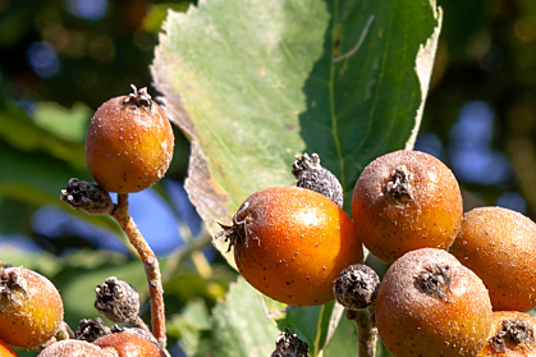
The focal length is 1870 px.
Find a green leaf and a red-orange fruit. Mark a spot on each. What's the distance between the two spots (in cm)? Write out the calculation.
Green leaf: pixel (299, 58), depth ≈ 24.1 cm
Red-orange fruit: pixel (293, 245), depth ≈ 18.6 cm
Offset in the image plane ≈ 2.8 cm
Depth offset = 24.1 − 18.6 = 5.5 cm
Total distance = √(offset in the image plane² + depth offset²) = √(2.8² + 5.5²) = 6.2 cm
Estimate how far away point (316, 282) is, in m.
0.190
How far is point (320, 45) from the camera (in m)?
0.241
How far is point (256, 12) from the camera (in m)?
0.243
